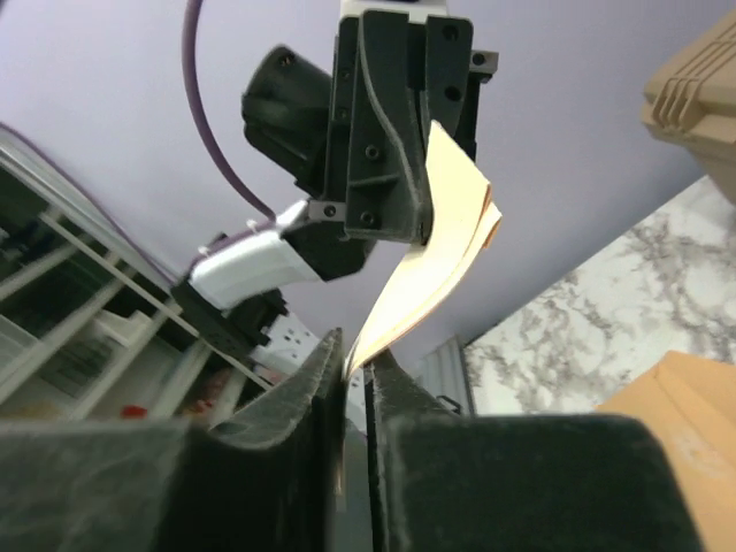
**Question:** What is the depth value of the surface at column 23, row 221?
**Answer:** 241.7 cm

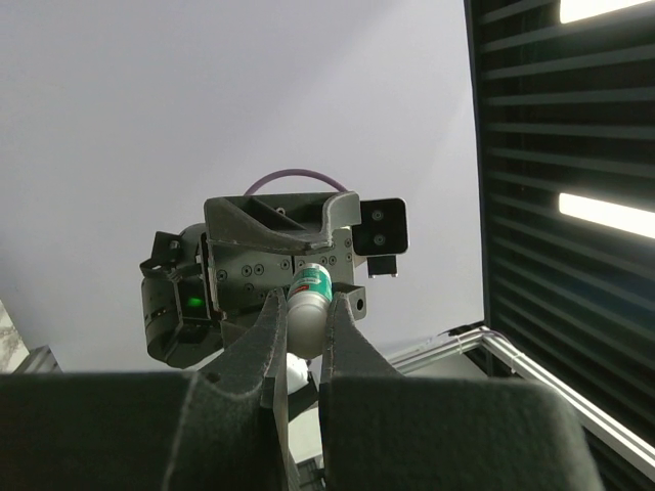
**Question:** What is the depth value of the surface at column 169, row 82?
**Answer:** 67.9 cm

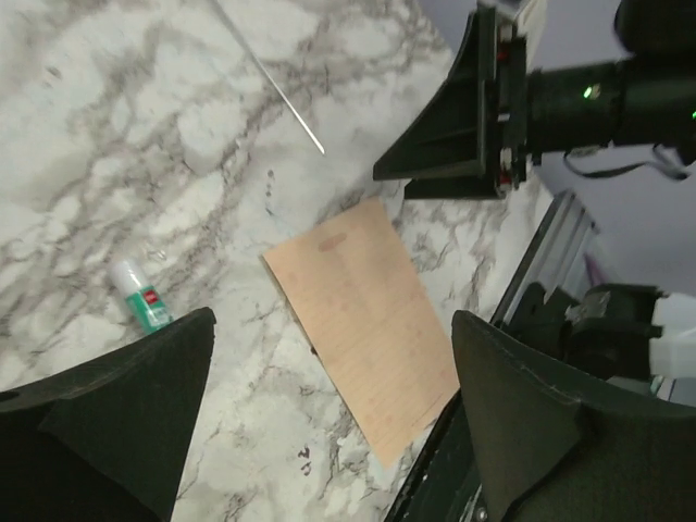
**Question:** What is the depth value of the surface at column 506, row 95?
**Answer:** 27.8 cm

